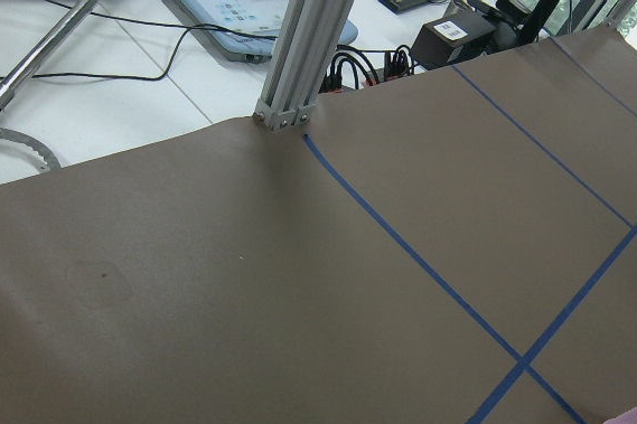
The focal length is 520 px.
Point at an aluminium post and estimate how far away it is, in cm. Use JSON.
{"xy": [300, 67], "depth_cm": 54.0}
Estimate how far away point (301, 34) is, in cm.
50.3
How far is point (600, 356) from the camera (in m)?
0.588
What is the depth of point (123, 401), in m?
0.364
